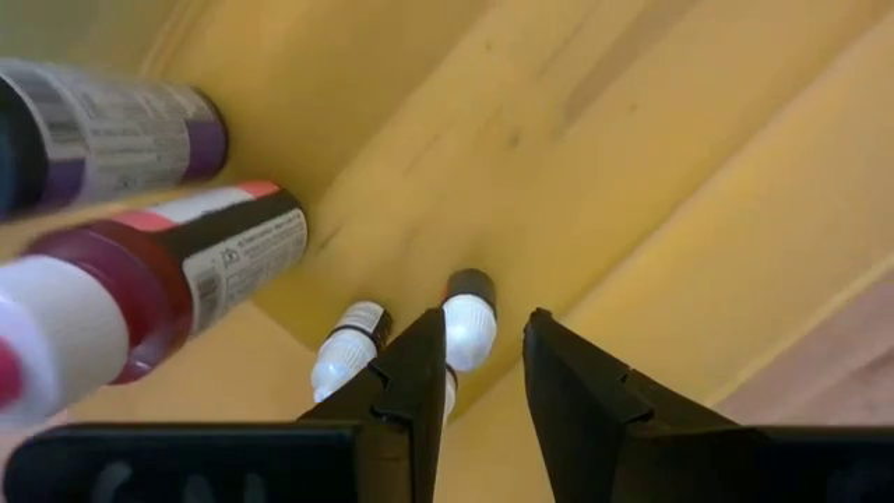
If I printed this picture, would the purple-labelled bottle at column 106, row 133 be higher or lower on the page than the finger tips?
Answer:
Higher.
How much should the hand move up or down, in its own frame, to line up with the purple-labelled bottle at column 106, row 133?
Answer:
4.6 cm up.
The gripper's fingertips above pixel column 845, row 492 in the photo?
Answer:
Yes.
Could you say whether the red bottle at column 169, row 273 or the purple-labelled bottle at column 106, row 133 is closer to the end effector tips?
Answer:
The red bottle.
